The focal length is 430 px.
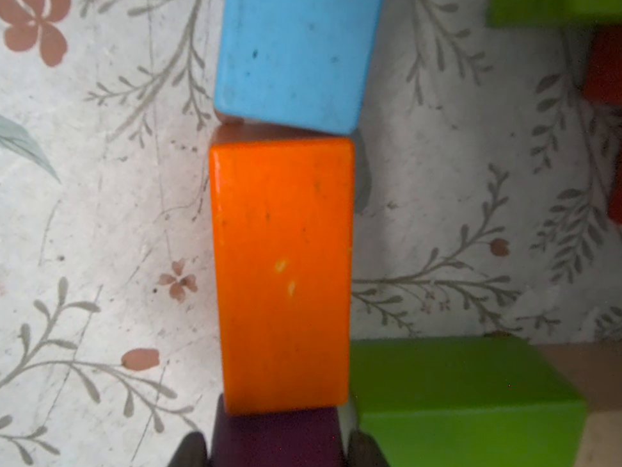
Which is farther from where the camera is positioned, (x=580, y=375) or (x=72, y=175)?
(x=580, y=375)

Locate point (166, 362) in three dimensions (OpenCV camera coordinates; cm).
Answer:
(-4.3, 3.5, 12.6)

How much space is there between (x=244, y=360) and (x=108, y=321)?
0.158 ft

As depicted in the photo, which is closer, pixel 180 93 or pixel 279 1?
pixel 279 1

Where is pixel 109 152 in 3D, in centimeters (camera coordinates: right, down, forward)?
(-5.1, -1.9, 10.5)

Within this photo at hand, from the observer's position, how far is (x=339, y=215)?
8.9 cm

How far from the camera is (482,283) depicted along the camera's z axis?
13.5 centimetres

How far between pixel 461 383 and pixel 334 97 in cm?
8.0

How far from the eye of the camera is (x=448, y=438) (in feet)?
0.37

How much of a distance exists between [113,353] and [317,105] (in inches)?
3.53

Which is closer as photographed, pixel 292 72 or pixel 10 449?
pixel 292 72

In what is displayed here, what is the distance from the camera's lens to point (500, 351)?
5.22 inches

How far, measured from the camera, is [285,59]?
3.09 inches

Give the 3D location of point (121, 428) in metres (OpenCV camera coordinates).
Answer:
(-0.058, 0.055, 0.130)

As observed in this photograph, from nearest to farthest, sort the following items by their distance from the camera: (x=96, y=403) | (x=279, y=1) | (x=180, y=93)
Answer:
(x=279, y=1)
(x=180, y=93)
(x=96, y=403)

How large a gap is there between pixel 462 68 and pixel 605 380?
92mm

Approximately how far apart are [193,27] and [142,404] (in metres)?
0.10

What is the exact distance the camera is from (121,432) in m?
0.13

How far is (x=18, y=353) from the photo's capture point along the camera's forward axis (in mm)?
117

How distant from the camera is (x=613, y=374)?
13.4 centimetres

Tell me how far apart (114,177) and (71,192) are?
11 mm

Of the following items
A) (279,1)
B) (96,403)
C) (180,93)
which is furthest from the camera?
(96,403)

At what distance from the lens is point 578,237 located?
0.445 feet
